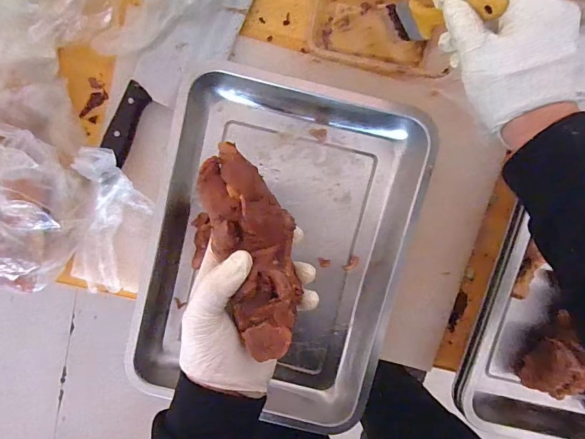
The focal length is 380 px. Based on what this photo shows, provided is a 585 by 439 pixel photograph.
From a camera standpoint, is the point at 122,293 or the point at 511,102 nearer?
the point at 511,102

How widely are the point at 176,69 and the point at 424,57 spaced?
30.1 cm

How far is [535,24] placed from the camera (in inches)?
11.85

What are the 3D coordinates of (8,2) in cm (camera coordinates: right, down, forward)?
(-28.1, -21.4, 37.1)

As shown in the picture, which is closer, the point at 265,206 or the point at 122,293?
the point at 265,206

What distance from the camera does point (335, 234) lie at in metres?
0.482

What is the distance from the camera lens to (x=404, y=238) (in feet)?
1.444

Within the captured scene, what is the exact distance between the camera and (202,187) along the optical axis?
10.99 inches

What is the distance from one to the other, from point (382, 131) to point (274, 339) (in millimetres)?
295

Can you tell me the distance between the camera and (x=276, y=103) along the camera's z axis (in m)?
0.462

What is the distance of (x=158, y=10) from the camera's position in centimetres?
45.2

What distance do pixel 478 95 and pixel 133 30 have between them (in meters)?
0.378

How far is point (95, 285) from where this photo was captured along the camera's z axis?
0.472 meters

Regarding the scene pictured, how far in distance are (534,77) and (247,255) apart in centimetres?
25.5

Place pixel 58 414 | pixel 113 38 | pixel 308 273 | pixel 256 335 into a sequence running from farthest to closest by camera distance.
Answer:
pixel 58 414 → pixel 113 38 → pixel 308 273 → pixel 256 335

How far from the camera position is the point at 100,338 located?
1.221 metres

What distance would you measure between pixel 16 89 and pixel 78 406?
3.925 ft

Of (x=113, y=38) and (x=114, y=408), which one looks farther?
(x=114, y=408)

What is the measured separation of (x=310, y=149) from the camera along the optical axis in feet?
1.546

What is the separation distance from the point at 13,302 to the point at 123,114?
980 millimetres

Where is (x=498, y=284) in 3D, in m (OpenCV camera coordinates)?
(0.236, 0.076, 0.451)

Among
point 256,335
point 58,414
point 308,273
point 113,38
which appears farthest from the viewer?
point 58,414

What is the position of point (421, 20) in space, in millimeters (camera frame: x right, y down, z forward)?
(132, -205, 419)
